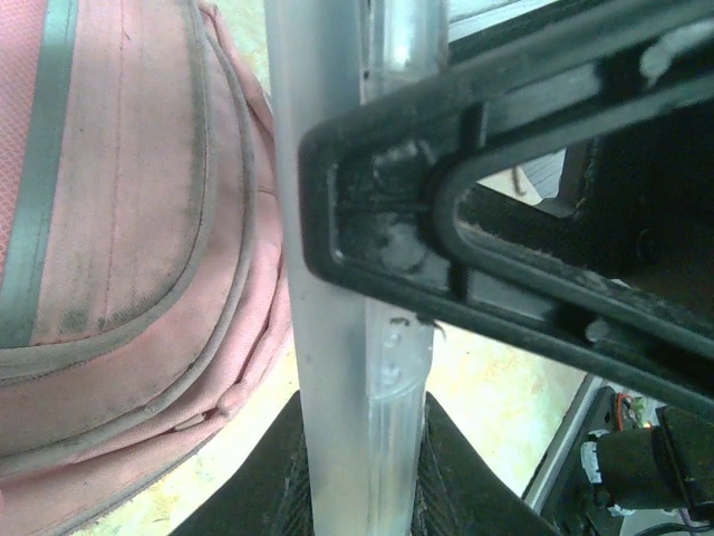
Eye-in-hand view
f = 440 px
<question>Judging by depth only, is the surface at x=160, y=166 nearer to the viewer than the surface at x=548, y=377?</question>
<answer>yes</answer>
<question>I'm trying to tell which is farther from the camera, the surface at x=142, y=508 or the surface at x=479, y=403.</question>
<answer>surface at x=479, y=403</answer>
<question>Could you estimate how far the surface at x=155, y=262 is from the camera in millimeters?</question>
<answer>172</answer>
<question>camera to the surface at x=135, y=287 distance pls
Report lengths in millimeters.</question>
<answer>163</answer>
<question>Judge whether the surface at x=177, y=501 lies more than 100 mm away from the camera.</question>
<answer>yes</answer>
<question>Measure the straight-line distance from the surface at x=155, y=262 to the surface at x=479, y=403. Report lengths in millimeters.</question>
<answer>284</answer>
